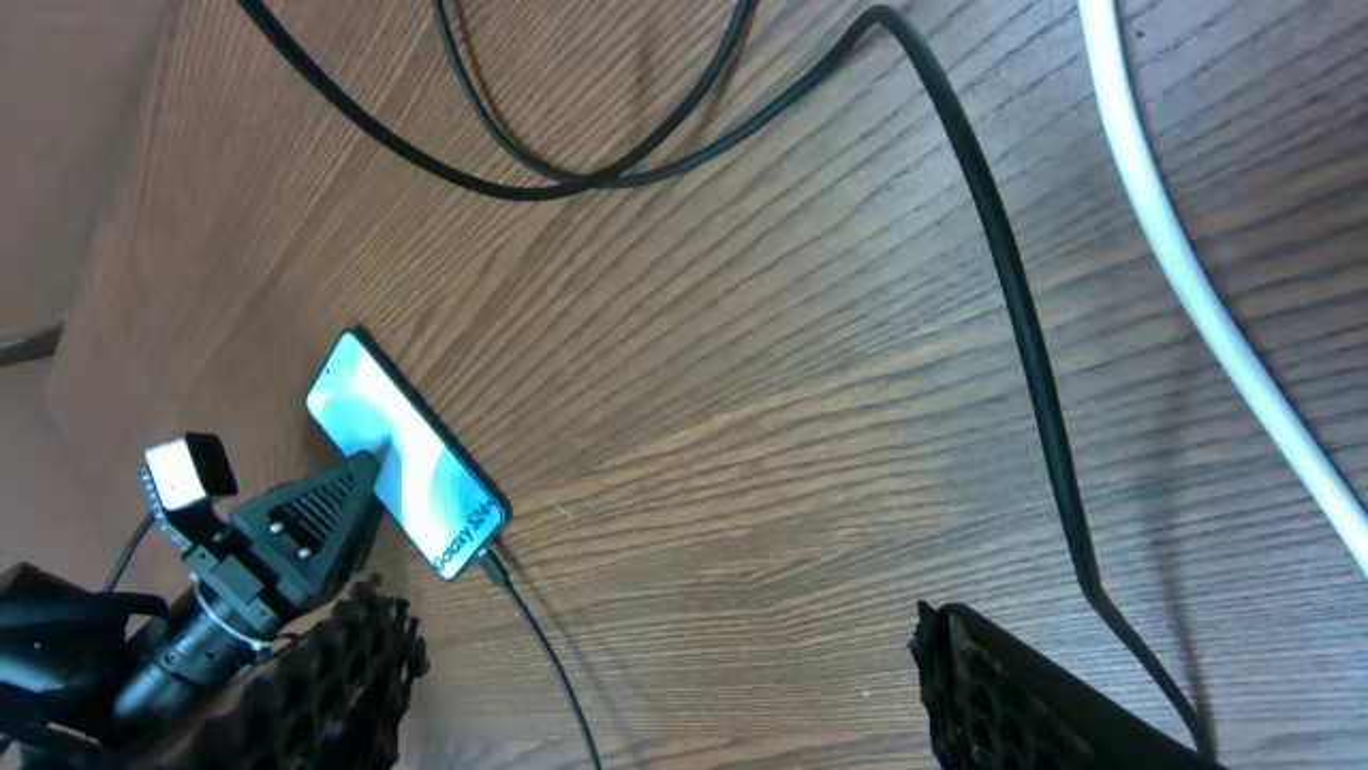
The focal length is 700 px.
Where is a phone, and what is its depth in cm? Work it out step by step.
Position in the image: (439, 495)
Endpoints: (327, 362), (481, 548)
Size in pixels = sqrt((481 - 327)**2 + (548 - 362)**2) = 241 px
Actual size ~ 16.1 cm
Distance from the camera = focal length * actual size / size in pixels = 700 * 16.1 / 241 = 46.8 cm
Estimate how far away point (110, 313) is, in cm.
68.0
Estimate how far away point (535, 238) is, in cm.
33.0
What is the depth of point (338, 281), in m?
0.435
